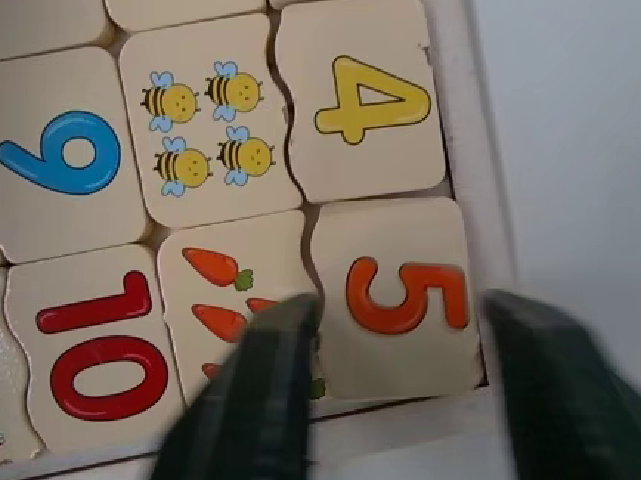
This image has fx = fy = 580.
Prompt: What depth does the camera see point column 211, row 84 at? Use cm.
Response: Its depth is about 10.6 centimeters.

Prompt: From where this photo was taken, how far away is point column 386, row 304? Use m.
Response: Point column 386, row 304 sits about 0.108 meters away.

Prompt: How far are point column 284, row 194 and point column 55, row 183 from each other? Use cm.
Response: It's about 4.1 centimeters.

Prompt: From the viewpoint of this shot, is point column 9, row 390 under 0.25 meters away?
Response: yes

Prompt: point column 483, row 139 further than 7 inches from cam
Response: no

